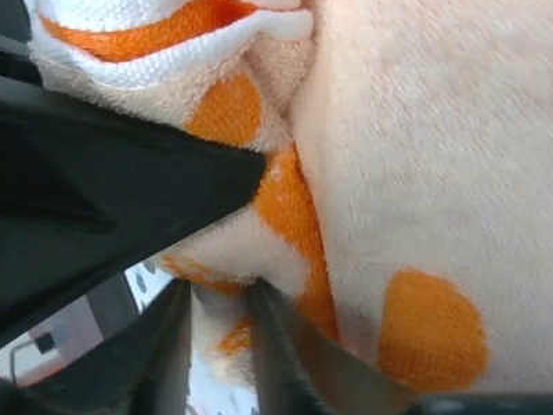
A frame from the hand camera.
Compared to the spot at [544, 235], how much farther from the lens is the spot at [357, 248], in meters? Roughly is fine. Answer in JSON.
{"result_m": 0.03}
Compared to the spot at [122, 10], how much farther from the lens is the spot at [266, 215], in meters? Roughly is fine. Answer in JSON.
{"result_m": 0.03}
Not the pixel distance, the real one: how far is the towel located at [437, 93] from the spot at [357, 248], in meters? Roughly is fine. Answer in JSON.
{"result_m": 0.04}
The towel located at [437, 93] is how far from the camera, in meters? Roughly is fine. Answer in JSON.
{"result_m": 0.10}
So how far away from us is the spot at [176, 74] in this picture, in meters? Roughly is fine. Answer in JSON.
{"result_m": 0.10}
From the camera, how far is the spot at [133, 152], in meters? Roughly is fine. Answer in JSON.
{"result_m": 0.11}
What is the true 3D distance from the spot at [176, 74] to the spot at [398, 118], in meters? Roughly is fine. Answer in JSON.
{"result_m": 0.04}
